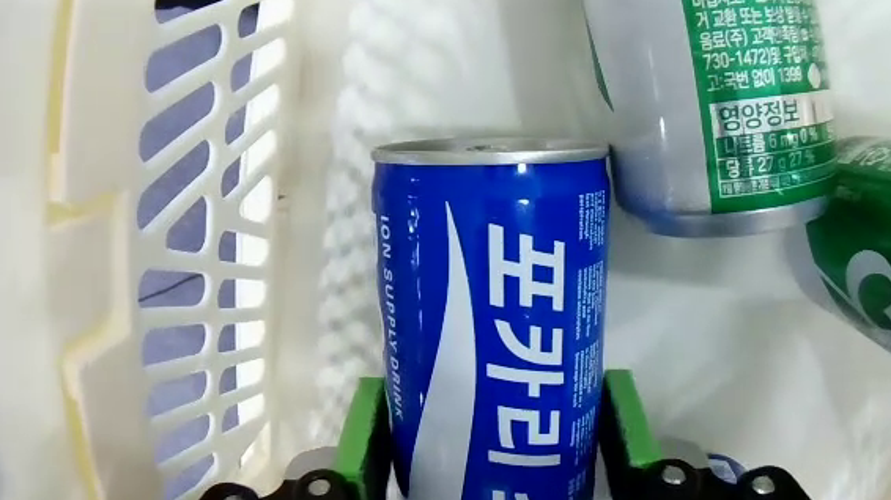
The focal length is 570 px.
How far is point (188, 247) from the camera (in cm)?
9.9
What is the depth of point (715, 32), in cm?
9.0
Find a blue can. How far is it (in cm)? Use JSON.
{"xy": [496, 381], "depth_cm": 10.9}
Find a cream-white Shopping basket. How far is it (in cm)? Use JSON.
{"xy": [199, 176], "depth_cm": 9.9}
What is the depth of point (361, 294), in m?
0.157
